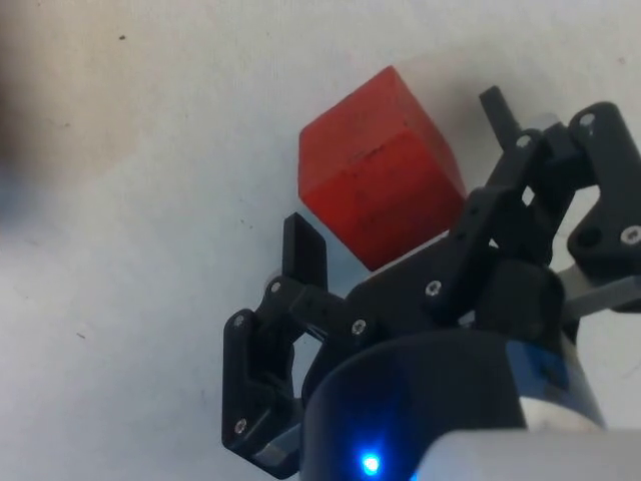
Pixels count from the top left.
Checking: how far is the spot at (441,182) from my camera right now? [cm] Just the number.
Answer:
22.0
Find a cube. Give the pixel, then the depth in cm.
Answer:
(382,181), 21.9 centimetres
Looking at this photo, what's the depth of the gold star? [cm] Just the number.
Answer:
not in frame
Depth reading at the spot at (492,71)? [cm] Just the number.
Answer:
24.6
